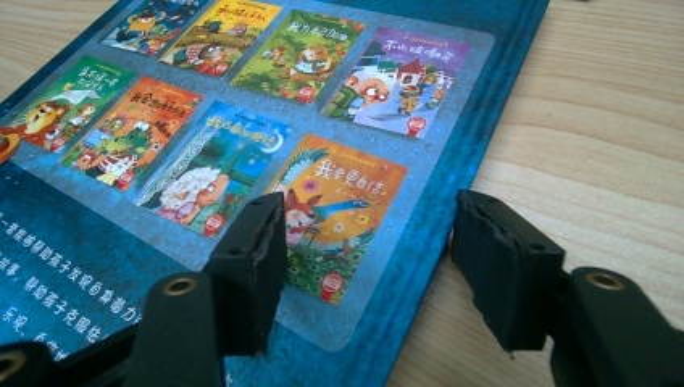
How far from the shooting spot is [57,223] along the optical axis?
131 millimetres

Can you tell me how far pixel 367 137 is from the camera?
0.426 feet

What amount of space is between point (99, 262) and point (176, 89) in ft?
0.266

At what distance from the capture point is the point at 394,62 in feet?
0.480

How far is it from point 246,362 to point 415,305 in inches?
1.97

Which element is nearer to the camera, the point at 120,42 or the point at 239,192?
the point at 239,192

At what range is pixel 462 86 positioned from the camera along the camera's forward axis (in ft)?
0.439

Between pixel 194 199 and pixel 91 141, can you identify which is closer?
pixel 194 199

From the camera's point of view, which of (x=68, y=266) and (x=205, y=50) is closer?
(x=68, y=266)

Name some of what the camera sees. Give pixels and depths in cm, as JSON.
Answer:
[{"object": "cover", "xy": [163, 153], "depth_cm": 14.1}]

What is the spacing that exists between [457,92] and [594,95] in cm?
5.1

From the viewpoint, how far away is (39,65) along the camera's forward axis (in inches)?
7.69

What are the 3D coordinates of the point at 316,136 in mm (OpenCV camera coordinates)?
(-9, -22, 134)

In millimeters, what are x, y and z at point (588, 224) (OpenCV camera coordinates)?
(77, 9, 108)

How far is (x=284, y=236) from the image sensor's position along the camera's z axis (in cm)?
9.8

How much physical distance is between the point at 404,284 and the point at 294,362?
38mm

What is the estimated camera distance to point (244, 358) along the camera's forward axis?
98 mm

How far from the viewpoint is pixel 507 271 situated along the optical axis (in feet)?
0.230
